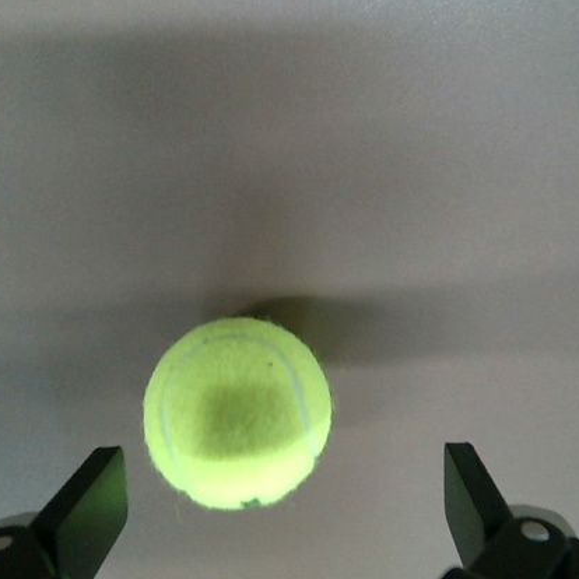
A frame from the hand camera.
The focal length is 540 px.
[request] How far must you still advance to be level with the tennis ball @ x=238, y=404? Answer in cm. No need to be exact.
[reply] about 1 cm
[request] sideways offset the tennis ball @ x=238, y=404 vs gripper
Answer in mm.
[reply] 15 mm to the left
